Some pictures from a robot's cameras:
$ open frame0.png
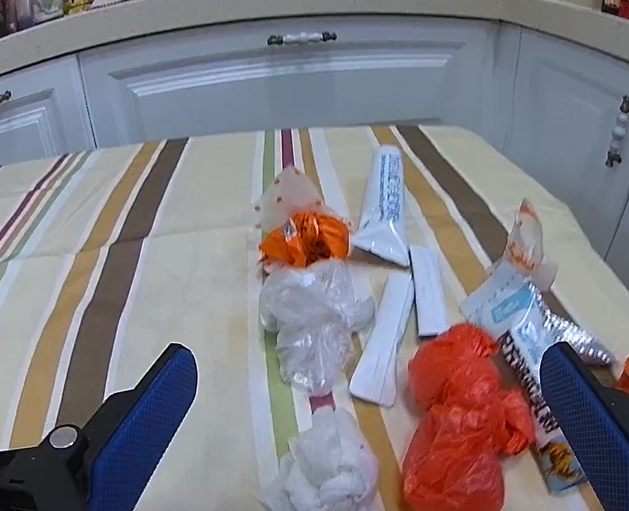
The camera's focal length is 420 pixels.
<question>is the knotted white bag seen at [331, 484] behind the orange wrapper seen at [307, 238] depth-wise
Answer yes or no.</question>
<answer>no</answer>
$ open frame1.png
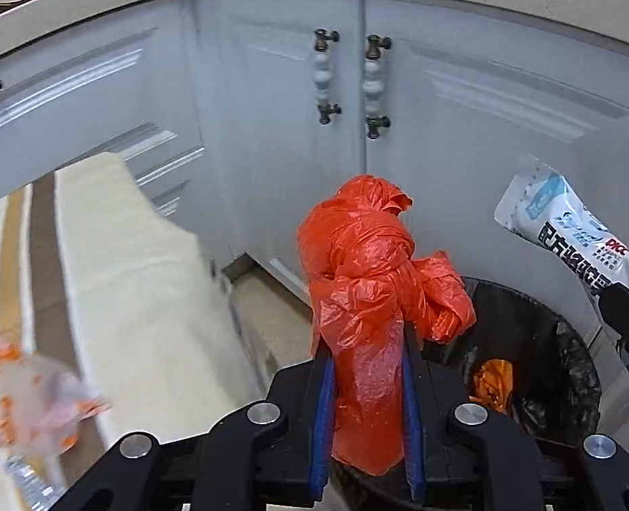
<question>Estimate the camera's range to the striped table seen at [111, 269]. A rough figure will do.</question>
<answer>252 mm.</answer>
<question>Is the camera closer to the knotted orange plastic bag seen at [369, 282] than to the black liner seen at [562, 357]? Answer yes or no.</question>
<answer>yes</answer>
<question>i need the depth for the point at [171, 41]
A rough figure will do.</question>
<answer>Looks like 642 mm.</answer>
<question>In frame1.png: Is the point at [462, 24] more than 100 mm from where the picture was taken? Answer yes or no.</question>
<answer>yes</answer>
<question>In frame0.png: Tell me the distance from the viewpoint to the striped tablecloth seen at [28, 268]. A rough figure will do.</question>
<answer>296 mm, roughly.</answer>
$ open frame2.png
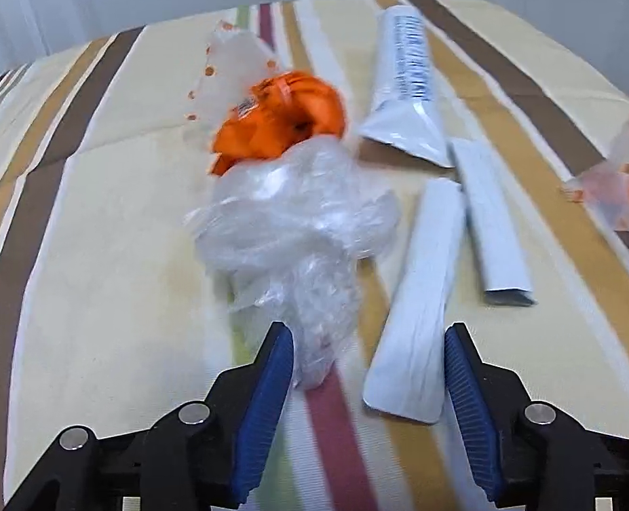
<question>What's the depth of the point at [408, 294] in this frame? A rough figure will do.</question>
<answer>Roughly 128 mm.</answer>
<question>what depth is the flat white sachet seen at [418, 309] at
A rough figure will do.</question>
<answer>It's roughly 125 mm from the lens.</answer>
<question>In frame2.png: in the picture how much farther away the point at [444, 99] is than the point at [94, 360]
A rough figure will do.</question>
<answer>The point at [444, 99] sits 82 mm further back.</answer>
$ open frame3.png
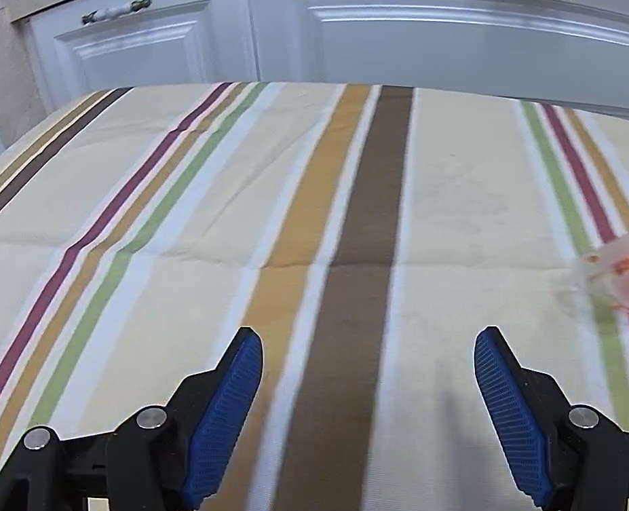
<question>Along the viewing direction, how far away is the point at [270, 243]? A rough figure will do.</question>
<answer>The depth is 217 mm.</answer>
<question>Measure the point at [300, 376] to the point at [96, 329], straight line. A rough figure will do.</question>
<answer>Somewhere around 106 mm.</answer>
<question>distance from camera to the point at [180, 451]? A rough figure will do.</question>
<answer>That's 75 mm.</answer>
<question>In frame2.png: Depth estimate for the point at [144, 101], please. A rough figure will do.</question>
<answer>It's 241 mm away.</answer>
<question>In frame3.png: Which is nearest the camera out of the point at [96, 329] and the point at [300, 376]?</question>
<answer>The point at [300, 376], I think.</answer>
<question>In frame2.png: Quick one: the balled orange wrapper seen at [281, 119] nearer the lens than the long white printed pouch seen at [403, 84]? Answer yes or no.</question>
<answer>yes</answer>
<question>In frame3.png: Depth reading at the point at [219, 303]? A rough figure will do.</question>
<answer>191 mm.</answer>
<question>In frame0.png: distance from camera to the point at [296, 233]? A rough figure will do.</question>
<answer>It's roughly 260 mm from the lens.</answer>
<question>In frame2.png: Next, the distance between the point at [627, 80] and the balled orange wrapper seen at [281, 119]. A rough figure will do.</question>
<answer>That's roughly 580 mm.</answer>
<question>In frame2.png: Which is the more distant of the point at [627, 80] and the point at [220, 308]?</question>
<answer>The point at [627, 80], by depth.</answer>
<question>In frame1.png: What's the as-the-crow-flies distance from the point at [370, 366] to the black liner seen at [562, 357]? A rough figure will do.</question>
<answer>Roughly 347 mm.</answer>
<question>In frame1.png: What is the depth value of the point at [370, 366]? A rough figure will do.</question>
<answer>About 109 mm from the camera.</answer>
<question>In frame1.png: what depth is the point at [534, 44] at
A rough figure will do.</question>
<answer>It's roughly 273 mm from the lens.</answer>
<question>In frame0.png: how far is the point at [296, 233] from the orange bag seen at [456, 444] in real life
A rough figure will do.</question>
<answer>approx 162 mm</answer>
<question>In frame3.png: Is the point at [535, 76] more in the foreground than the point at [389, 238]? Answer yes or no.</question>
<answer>no</answer>
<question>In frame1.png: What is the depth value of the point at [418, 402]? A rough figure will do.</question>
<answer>The point at [418, 402] sits about 84 mm away.</answer>
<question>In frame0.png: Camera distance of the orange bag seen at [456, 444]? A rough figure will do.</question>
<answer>136 mm from the camera.</answer>
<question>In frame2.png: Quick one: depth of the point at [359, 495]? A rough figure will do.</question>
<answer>101 mm, roughly.</answer>
